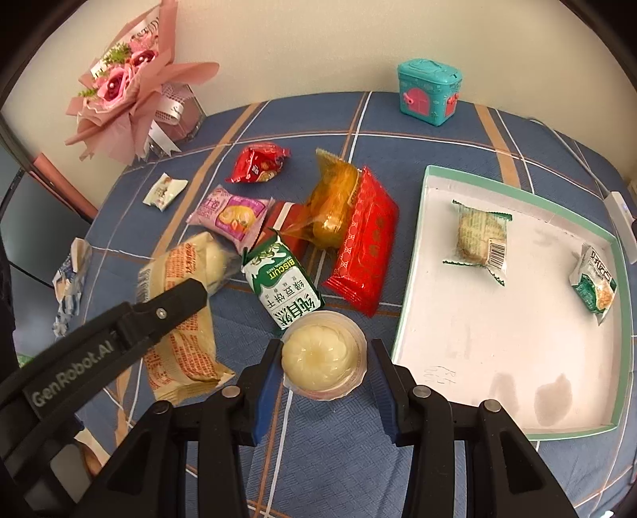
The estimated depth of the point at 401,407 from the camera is 7 cm.
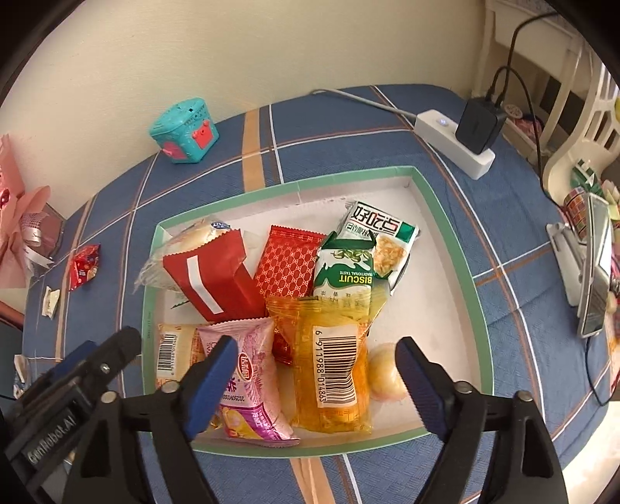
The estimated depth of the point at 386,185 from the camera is 23 cm.
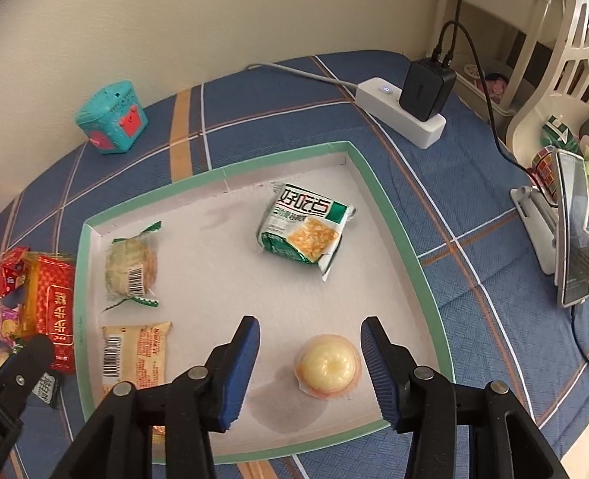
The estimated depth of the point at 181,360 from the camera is 18 cm.
